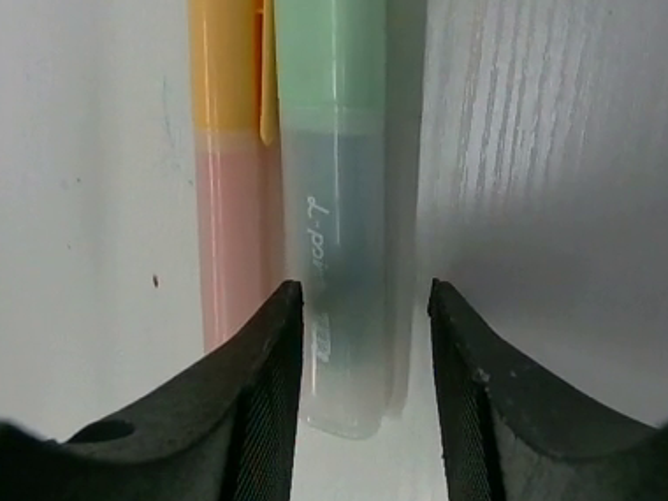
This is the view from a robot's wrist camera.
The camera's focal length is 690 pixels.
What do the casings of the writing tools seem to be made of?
Smooth, shiny plastic
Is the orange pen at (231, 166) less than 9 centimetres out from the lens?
no
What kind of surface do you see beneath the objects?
They are on a smooth, pale whitish-grey surface with a few small dark specks.
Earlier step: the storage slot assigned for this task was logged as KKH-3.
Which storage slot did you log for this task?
Slot KKH-3
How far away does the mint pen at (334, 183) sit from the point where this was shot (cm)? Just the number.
14.4
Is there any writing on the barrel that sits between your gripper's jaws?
Yes, there is pale lettering on it.
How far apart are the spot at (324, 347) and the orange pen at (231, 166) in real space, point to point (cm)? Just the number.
4.6
